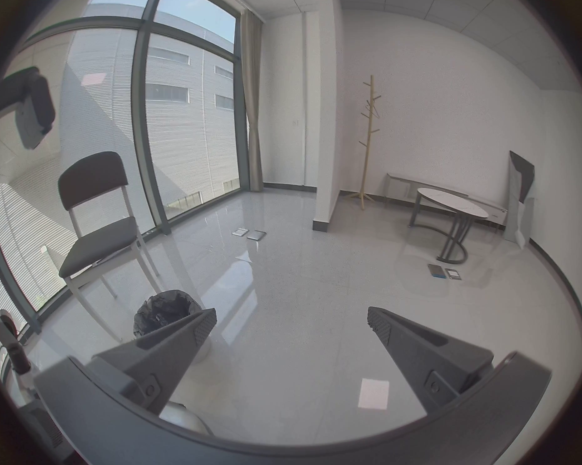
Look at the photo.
Operator: Quick one: the surface at column 302, row 131 or the surface at column 184, row 192, which is farther out from the camera?
Robot: The surface at column 302, row 131
Operator: What's the distance between the surface at column 210, row 101 and the surface at column 184, row 192 (m)?
Robot: 1.23m
Operator: Depth check: is the surface at column 290, row 345 in front of the surface at column 299, row 233 from the camera's point of view?
Robot: Yes
Operator: Is the surface at column 157, row 150 further away from the camera than the surface at column 210, row 101?
Robot: No
Operator: What's the distance from my viewpoint to the surface at column 225, row 202 (m)?
Robot: 2.08m
